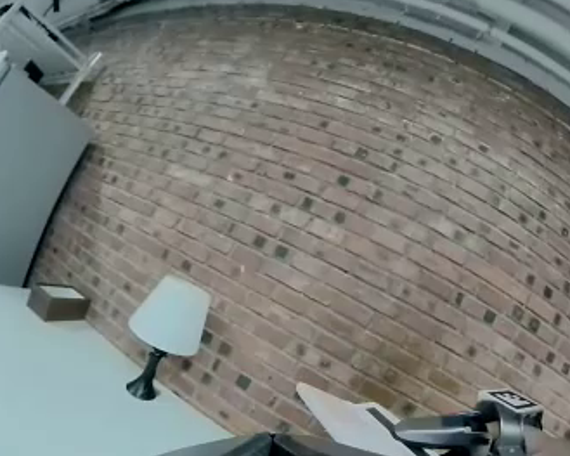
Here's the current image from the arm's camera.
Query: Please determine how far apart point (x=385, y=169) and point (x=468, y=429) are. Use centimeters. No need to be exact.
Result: 78 centimeters.
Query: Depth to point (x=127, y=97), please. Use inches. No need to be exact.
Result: 49 inches.
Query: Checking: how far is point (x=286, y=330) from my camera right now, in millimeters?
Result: 720 millimeters.
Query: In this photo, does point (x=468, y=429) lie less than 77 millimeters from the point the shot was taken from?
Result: No.
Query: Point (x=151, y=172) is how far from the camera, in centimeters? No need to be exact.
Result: 102 centimeters.
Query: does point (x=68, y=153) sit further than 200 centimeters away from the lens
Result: No.
